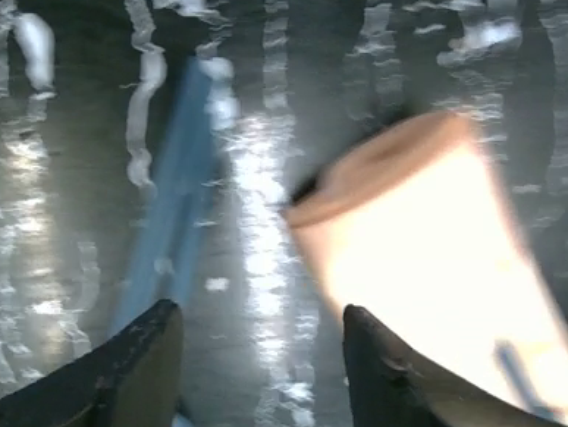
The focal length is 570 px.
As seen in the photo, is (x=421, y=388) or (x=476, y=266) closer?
(x=421, y=388)

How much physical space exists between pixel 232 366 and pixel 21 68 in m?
0.157

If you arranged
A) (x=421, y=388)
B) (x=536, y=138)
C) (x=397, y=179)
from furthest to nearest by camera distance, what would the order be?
(x=536, y=138)
(x=397, y=179)
(x=421, y=388)

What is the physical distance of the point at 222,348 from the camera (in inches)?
10.46

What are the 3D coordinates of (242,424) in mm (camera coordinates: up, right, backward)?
(-105, -20, -279)

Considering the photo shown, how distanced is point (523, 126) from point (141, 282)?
0.618 ft

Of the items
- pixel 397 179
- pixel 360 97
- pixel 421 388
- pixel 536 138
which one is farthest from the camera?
pixel 536 138

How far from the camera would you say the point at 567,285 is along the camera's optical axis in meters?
0.298

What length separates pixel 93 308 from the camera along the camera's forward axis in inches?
9.73

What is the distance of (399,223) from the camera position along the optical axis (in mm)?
230

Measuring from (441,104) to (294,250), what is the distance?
9.2 cm

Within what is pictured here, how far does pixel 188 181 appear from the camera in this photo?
24.0 cm

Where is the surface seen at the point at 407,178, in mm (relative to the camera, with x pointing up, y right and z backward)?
(13, 47, -223)

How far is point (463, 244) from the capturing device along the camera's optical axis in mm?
246

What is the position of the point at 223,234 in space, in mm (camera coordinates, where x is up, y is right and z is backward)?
(-9, -27, -252)

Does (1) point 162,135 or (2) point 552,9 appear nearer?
(1) point 162,135

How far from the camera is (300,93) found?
0.244m

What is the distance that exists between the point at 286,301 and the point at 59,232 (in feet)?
0.345

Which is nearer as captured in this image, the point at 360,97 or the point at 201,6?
the point at 201,6

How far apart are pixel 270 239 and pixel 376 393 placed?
6.21 inches

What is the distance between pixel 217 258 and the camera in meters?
0.254

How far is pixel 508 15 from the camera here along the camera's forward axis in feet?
0.835

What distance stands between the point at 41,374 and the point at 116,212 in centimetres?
8.3
